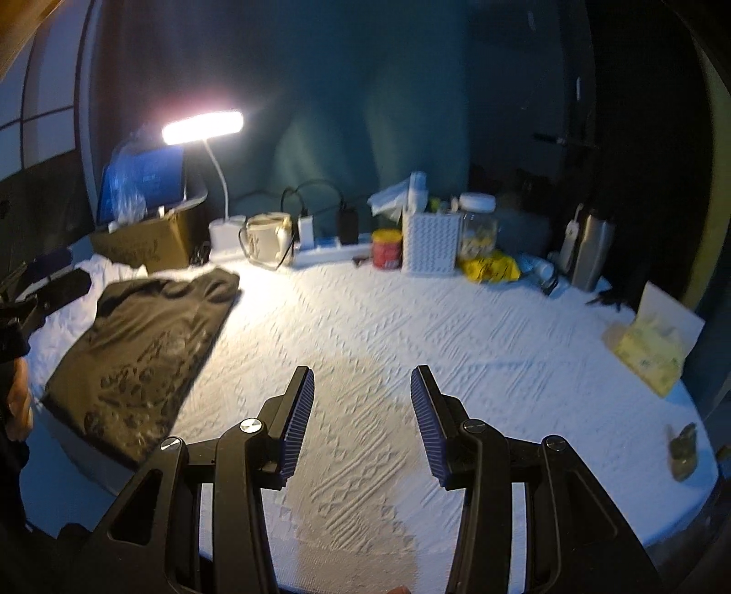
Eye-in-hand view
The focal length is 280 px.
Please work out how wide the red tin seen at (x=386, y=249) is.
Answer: 55 mm.
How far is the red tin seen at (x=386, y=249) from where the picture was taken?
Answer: 500 mm.
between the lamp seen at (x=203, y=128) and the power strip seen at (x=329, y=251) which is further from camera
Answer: The power strip.
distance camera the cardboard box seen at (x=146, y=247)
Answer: 472 mm.
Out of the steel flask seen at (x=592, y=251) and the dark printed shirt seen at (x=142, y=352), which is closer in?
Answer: The dark printed shirt.
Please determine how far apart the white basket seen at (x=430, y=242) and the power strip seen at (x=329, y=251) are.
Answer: 194 mm.
